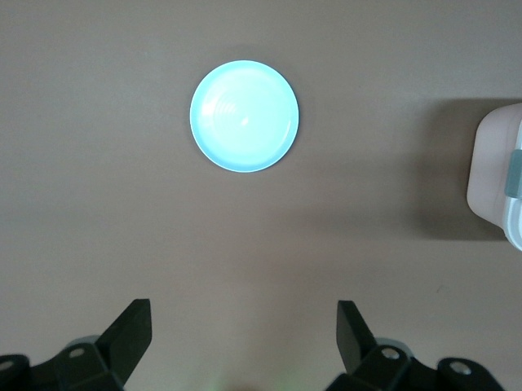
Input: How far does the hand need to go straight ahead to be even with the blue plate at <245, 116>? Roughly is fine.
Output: Approx. 40 cm
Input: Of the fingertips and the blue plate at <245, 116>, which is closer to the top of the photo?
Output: The blue plate at <245, 116>
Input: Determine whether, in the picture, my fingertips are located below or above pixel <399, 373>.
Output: Above
